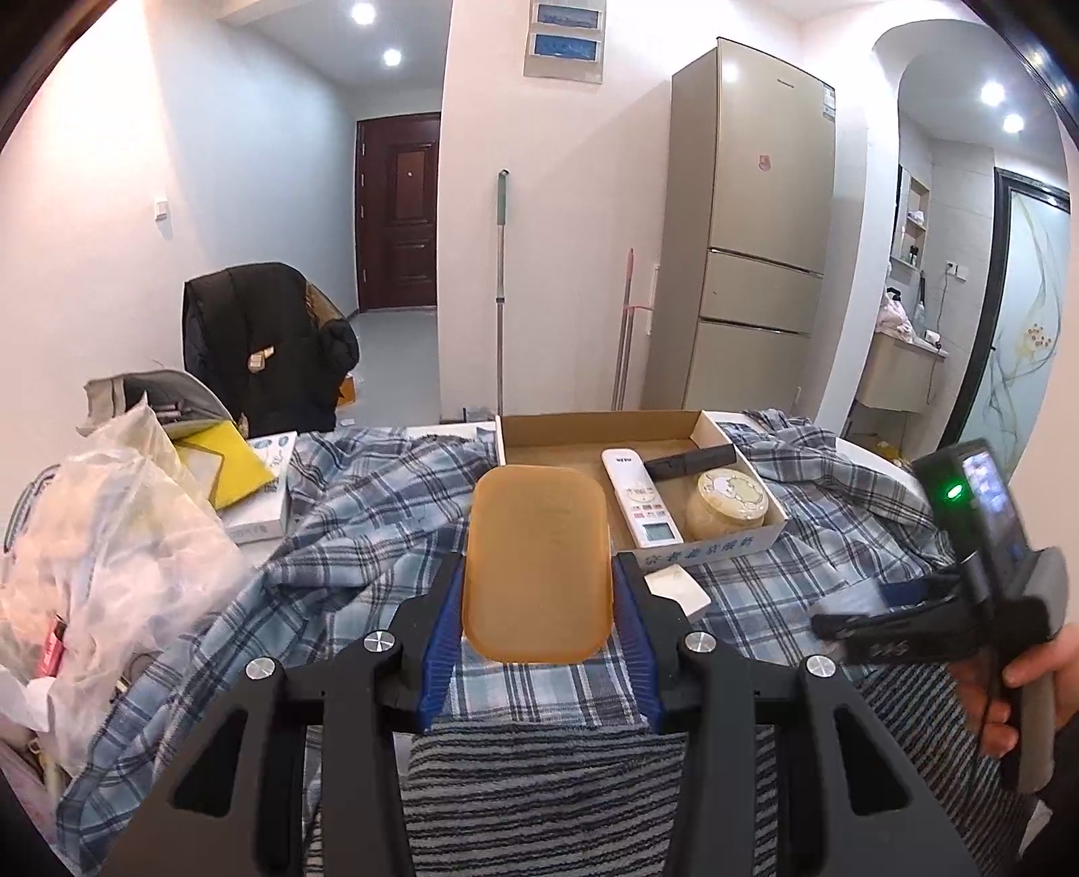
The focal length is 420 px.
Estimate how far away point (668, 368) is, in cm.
159.6
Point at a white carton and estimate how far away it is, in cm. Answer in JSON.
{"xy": [261, 513], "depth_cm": 31.4}
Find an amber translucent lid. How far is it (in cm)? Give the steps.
Pixel: (540, 567)
Opposite edges: (465, 563), (611, 565)
Size in the image = sqrt((611 - 465)^2 + (565 - 563)^2) = 146 px
True size: about 4.0 cm
Distance = focal length * true size / size in the image = 420 * 4.0 / 146 = 11.5 cm
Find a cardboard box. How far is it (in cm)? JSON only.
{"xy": [715, 547], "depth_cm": 31.2}
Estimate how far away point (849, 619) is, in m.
0.184
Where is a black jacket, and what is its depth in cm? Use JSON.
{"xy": [264, 345], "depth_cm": 113.5}
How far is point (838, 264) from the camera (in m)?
1.322
